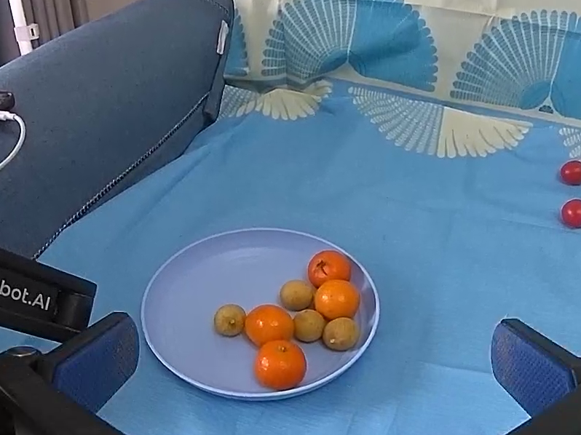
width (the tangerine seen at column 279, row 366) - 3.7 cm
estimated depth of the light blue plate - 48.7 cm
the little orange seen at column 267, row 323 distance to camera - 40.3 cm
the tangerine seen at column 279, row 366 camera depth - 37.3 cm
